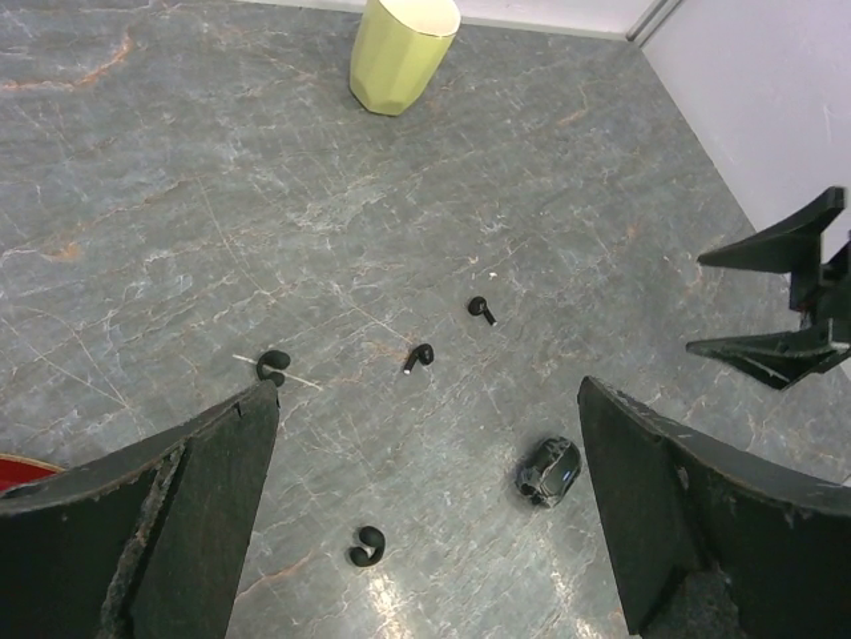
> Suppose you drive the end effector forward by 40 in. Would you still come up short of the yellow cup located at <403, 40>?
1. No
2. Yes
1
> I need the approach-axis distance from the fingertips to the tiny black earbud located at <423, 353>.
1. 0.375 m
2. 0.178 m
2
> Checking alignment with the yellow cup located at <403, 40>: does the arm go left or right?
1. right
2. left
2
